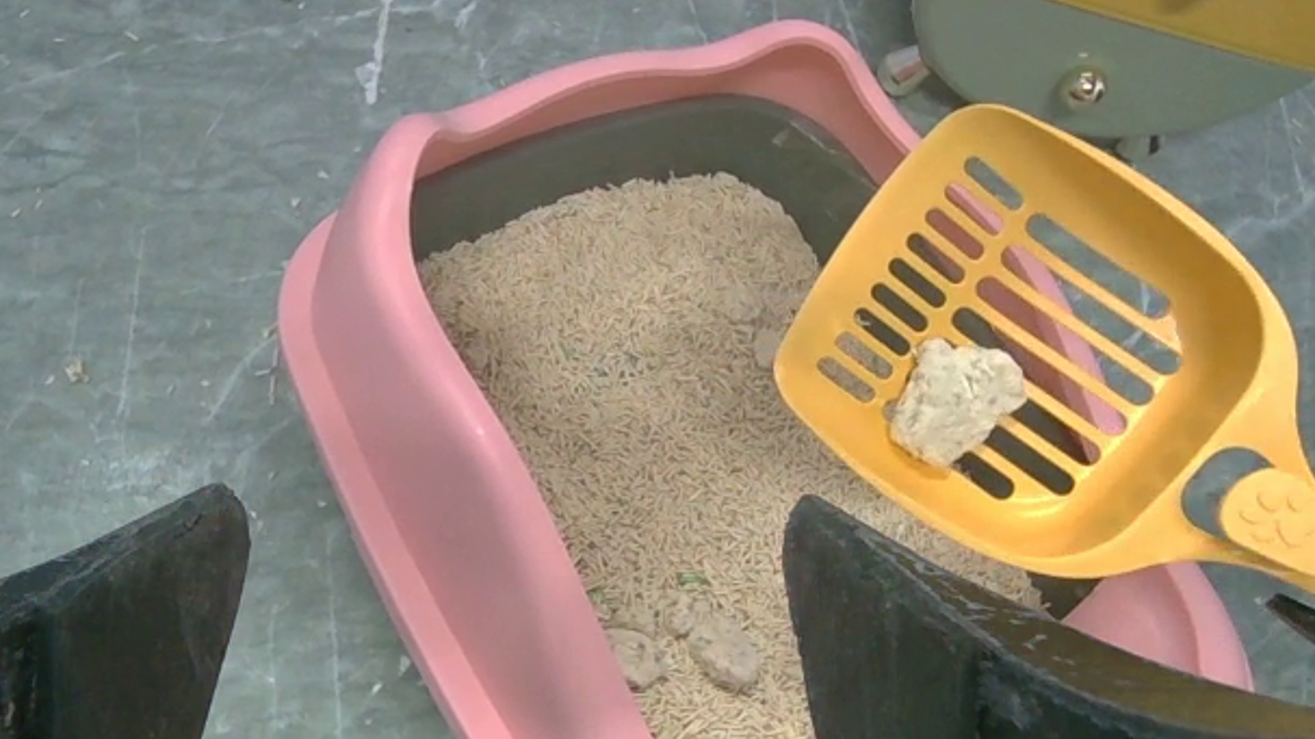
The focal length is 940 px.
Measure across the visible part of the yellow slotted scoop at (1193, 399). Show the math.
Physical size ≈ 8.5 cm
Edges: (1090, 577), (1263, 282)
Apparent size = √((1263 − 1090)² + (577 − 282)²) = 342 px
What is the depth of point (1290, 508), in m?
0.217
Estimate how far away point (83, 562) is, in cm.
10.7
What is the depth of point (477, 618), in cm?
28.6
